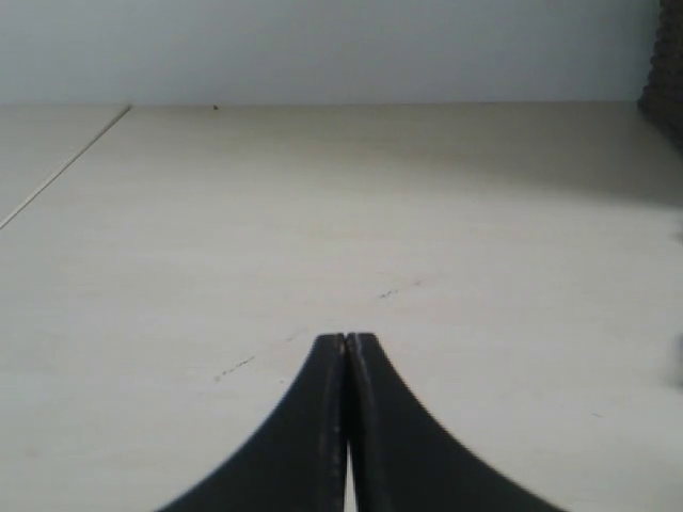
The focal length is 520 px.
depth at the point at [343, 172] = 0.528 m
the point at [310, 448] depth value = 0.072 m
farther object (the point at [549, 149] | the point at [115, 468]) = the point at [549, 149]
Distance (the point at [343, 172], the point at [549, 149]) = 0.215 m
